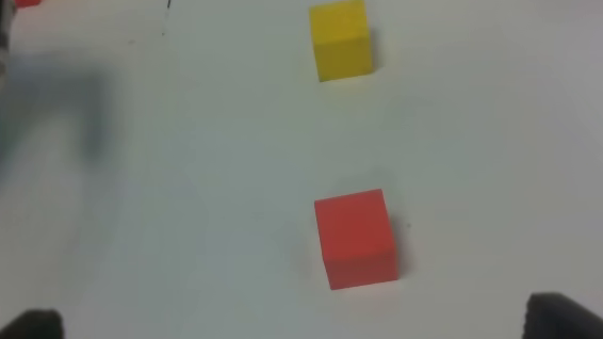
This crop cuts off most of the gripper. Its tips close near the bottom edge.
[request] How far ahead of the fingertips is the red block at <355, 232>, measured along the gripper's pointing direction? A rough figure will do.
[reply] 22 cm
[request] How far in front of the end effector tip, along its axis, is the yellow cube at <341, 35>? A rough figure will do.
[reply] 36 cm
[request] Horizontal alignment with the red block at <355, 232> requires moving which way, left or right?
[reply] right
